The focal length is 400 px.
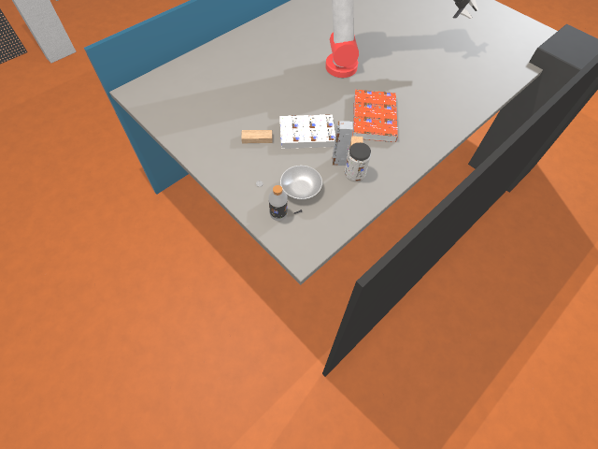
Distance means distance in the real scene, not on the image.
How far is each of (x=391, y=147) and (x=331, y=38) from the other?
0.556 meters

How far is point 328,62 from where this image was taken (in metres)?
1.725

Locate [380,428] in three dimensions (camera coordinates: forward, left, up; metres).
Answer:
(1.668, -0.344, -0.860)

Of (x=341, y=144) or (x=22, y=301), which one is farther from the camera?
(x=22, y=301)

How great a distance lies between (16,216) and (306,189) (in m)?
1.746

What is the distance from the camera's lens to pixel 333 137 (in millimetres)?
1501

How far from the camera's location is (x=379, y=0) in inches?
80.56

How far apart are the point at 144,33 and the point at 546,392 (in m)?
2.294

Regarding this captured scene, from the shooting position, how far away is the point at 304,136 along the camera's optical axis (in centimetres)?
150.0

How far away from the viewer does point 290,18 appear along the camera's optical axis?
1947 mm

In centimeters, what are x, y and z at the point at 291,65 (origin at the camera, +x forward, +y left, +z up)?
(176.0, 3.5, 70.4)

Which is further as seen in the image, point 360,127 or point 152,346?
point 152,346

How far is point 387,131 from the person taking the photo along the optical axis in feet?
4.993

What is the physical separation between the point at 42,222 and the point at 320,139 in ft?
5.385

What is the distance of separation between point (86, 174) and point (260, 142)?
1365 millimetres

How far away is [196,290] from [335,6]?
1.402 m

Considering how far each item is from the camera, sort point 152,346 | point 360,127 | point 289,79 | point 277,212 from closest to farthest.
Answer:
point 277,212
point 360,127
point 289,79
point 152,346

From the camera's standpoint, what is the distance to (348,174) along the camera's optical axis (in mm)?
1415

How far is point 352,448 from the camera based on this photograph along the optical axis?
1628 millimetres

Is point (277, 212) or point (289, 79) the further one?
point (289, 79)

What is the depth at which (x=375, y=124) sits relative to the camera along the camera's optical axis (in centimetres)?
153.9

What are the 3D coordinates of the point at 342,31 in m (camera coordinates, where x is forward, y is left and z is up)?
(1.567, -0.172, 0.763)

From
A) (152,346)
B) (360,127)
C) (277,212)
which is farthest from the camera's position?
(152,346)
